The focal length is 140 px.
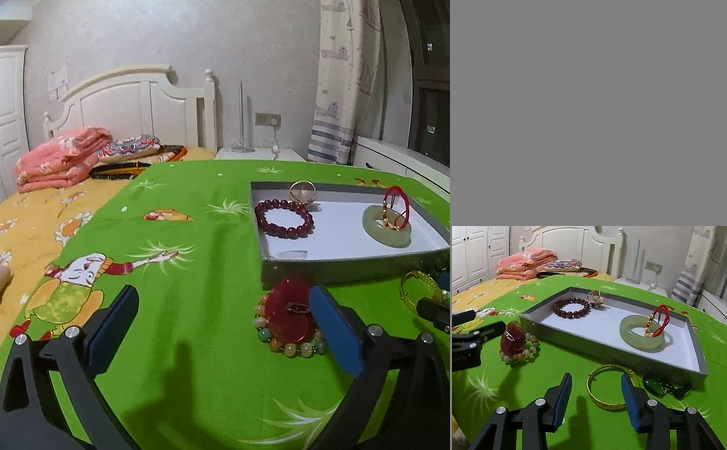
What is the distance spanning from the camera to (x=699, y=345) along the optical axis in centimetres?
16.8

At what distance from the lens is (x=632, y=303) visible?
28.6 centimetres

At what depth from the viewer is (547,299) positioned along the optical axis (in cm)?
25.9

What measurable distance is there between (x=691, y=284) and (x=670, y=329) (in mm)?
912

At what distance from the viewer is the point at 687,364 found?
0.568 ft

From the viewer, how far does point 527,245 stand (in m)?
1.542

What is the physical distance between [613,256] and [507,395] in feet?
4.873

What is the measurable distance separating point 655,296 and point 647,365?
364 millimetres

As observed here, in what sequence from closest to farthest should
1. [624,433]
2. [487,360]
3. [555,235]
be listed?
[624,433], [487,360], [555,235]

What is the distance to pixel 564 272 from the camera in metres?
1.088

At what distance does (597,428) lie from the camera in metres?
0.109

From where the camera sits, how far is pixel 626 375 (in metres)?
0.111

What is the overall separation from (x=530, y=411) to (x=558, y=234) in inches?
72.73

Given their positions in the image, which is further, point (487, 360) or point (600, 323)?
point (600, 323)

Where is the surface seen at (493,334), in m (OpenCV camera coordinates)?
(-0.113, -0.005, 0.131)

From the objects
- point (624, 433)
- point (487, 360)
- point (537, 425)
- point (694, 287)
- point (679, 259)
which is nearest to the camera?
point (537, 425)

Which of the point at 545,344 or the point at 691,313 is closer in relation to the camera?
the point at 545,344

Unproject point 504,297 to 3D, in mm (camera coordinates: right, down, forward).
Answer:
(-267, -127, 356)

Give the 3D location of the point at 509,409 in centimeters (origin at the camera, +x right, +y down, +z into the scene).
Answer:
(-8.8, 7.5, 11.4)

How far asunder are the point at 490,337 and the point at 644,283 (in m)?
1.412

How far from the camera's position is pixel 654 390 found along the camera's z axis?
0.139 m

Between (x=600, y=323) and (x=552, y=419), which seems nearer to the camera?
(x=552, y=419)

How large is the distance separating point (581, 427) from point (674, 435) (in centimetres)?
10.0
